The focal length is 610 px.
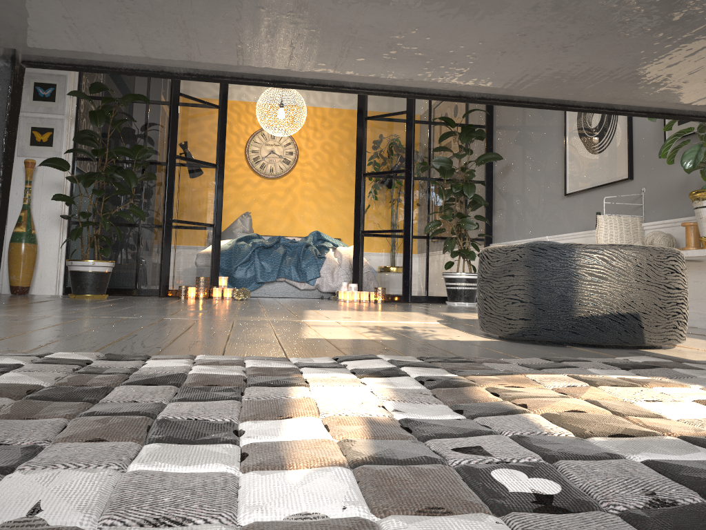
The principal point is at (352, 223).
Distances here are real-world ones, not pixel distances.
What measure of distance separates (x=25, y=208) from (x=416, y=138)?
3.55 meters

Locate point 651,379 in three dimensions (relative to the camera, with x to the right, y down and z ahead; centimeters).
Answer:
(59, 31, 120)

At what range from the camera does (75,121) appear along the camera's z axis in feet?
18.1

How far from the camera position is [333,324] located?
273cm

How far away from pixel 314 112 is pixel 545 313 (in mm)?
6990

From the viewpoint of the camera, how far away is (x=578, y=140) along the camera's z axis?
4529 mm

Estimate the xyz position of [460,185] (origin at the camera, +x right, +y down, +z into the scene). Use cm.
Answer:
(96, -33, 548)

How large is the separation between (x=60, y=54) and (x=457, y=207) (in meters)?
5.51

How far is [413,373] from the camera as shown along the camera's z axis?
45.7 inches

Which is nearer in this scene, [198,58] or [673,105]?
[198,58]

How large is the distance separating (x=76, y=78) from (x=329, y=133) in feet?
12.5

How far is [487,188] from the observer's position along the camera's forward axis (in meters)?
6.13

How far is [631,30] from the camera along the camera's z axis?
62 cm

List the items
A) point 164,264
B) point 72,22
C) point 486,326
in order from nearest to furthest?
point 72,22 < point 486,326 < point 164,264

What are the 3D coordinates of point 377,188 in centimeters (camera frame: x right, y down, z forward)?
(23, -33, 578)

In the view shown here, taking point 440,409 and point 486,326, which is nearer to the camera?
point 440,409

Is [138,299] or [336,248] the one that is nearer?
[138,299]

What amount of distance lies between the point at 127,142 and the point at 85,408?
517 centimetres

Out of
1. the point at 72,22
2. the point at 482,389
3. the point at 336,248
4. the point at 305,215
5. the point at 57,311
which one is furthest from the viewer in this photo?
the point at 305,215

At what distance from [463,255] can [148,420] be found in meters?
5.29

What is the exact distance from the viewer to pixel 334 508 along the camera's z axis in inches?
18.8

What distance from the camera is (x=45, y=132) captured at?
209 inches

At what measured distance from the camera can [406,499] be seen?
494mm
